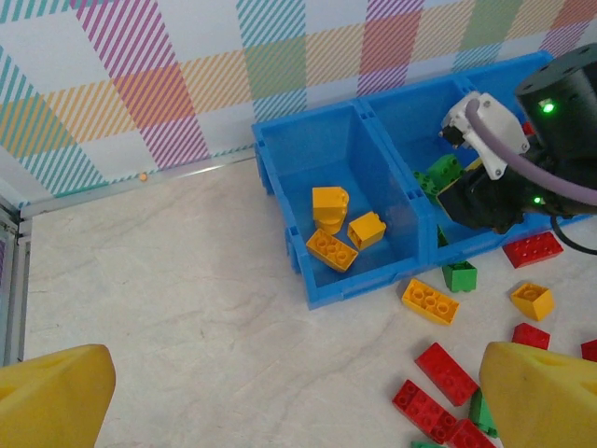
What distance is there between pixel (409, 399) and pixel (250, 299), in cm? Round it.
Around 22cm.
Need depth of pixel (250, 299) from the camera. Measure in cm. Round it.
Around 48cm.
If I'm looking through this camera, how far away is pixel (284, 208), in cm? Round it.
Around 42cm.
